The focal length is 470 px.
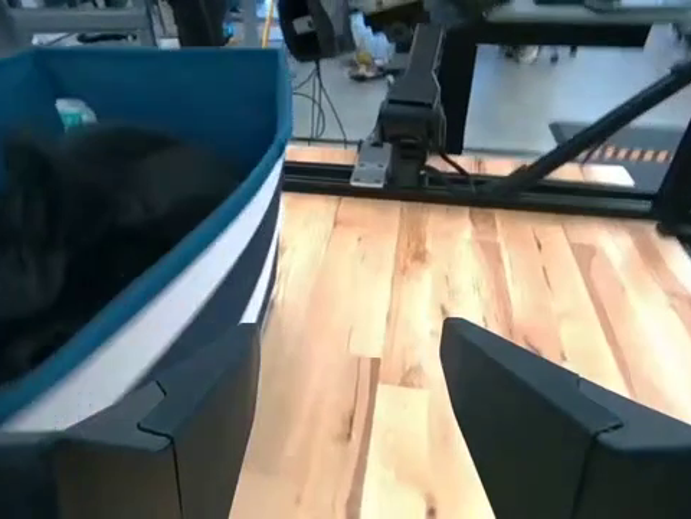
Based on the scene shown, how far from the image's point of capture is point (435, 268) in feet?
1.917

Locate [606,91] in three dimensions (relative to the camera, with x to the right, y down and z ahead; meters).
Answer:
(1.852, -1.196, 3.451)

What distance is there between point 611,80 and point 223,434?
435.1 centimetres

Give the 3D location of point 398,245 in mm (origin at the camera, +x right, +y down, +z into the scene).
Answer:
(68, -18, 624)

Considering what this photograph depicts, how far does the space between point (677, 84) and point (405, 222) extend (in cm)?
35.8

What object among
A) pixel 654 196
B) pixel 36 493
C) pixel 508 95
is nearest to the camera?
pixel 36 493

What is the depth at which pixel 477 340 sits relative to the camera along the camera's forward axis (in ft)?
0.306

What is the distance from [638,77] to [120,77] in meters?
4.229

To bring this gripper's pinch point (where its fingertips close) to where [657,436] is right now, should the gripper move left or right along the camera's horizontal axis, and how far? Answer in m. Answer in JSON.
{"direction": "right", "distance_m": 0.036}

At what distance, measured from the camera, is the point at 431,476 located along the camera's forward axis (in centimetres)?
36.5

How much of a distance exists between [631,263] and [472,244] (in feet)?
0.623

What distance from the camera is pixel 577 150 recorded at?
2.108 ft

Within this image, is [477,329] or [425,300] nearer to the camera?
[477,329]

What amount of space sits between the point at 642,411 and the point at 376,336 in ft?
1.390

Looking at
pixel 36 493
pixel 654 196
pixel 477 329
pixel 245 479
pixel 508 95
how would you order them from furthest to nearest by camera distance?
1. pixel 508 95
2. pixel 654 196
3. pixel 245 479
4. pixel 477 329
5. pixel 36 493

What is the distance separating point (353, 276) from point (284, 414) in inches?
8.19

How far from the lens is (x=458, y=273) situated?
0.577 metres

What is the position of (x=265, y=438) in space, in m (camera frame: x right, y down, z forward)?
(-0.068, 0.151, 0.386)

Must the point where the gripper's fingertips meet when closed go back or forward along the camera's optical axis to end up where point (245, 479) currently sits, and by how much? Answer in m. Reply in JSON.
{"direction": "forward", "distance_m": 0.247}

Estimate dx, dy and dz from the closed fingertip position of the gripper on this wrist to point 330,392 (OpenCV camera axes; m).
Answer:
(-0.017, 0.102, 0.317)

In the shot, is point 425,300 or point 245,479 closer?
point 245,479

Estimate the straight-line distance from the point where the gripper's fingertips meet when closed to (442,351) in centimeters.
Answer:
2.0

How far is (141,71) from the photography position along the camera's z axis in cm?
40.4

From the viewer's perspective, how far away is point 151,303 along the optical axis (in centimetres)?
16.5

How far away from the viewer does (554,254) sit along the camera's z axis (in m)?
0.612

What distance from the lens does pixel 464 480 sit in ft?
1.192

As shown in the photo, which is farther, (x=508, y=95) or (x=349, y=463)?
(x=508, y=95)
